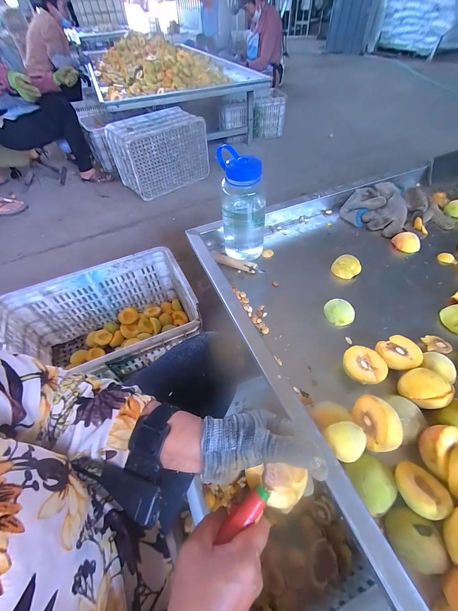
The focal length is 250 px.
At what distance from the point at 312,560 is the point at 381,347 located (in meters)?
0.391

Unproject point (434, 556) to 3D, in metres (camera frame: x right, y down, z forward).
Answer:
(0.207, 0.254, 0.253)

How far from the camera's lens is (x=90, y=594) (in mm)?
198

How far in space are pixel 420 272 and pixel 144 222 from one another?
1304 millimetres

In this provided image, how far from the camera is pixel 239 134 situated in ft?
6.270

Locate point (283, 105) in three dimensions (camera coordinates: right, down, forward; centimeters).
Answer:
(41.3, -152.5, 190.2)

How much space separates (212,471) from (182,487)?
183mm

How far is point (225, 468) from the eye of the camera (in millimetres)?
243

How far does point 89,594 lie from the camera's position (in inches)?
7.77

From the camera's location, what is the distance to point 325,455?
0.294 metres

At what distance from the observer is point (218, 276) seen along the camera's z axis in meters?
0.497

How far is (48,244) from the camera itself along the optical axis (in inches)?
52.70

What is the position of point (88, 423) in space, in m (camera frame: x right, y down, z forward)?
(-0.146, 0.123, 0.261)

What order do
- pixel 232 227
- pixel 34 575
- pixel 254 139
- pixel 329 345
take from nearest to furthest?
pixel 34 575 < pixel 329 345 < pixel 232 227 < pixel 254 139

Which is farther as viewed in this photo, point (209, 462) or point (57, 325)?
point (57, 325)

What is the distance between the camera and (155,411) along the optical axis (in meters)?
0.275

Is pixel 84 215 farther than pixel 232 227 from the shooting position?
Yes

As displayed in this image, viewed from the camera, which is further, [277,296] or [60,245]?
[60,245]

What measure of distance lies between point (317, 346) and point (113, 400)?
0.338 meters

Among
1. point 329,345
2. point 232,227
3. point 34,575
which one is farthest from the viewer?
point 232,227

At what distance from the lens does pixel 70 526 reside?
0.659 feet

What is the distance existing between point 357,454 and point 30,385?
36.9 cm

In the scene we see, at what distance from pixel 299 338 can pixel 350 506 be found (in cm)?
24.8
